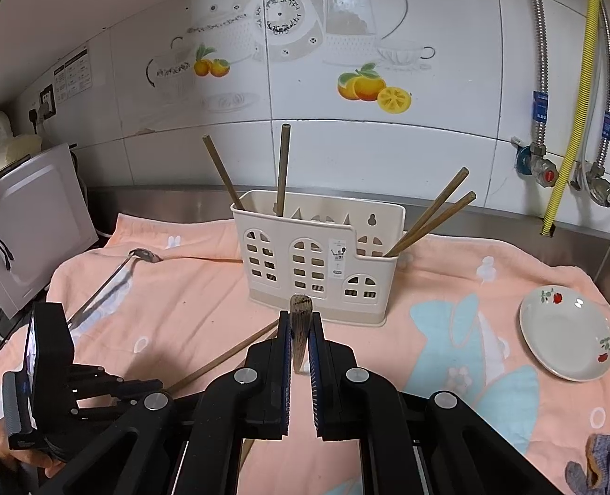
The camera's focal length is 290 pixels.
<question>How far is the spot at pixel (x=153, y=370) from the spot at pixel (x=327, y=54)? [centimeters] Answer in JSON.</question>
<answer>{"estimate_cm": 46.1}</answer>
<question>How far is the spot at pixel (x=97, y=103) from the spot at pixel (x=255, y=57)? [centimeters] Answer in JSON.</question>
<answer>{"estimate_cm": 37.8}</answer>
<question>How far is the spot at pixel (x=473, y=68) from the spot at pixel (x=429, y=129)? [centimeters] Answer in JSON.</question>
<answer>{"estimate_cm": 11.4}</answer>
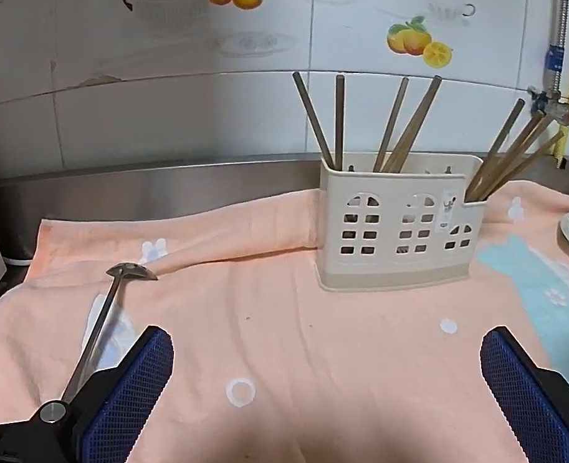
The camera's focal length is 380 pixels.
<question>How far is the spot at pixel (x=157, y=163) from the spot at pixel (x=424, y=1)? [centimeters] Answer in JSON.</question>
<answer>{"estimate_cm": 40.1}</answer>
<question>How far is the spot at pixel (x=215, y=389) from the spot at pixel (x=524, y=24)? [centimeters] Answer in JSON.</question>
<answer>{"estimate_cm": 62.3}</answer>
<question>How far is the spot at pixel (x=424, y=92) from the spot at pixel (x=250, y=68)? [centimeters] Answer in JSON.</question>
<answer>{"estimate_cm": 23.6}</answer>
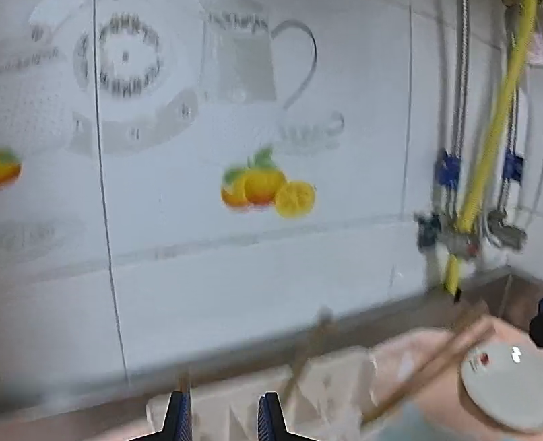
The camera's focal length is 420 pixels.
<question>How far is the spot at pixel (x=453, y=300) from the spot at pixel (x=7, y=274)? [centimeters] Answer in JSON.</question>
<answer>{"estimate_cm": 54.9}</answer>
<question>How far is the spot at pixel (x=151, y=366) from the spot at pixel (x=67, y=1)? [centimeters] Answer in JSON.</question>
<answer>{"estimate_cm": 32.3}</answer>
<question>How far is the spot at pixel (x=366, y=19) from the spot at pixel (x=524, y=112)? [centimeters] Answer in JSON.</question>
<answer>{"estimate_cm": 37.7}</answer>
